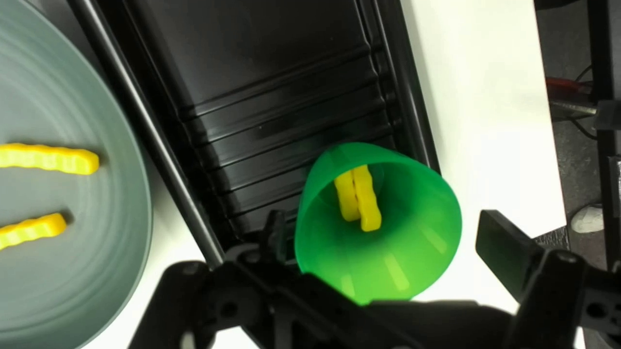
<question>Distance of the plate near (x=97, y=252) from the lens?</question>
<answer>It's roughly 23.4 centimeters from the lens.</answer>
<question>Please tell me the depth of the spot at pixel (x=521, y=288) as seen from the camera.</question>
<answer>12.6 centimeters or so.</answer>
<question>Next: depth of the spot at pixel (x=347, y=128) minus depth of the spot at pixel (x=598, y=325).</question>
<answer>My estimate is 11.4 centimeters.</answer>
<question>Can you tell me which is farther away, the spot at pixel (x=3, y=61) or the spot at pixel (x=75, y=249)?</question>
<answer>My answer is the spot at pixel (x=75, y=249).</answer>
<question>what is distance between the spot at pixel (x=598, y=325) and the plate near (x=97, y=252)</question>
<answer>Looks like 26.2 centimeters.</answer>
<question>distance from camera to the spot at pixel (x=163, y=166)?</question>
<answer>Maybe 20.1 centimeters.</answer>
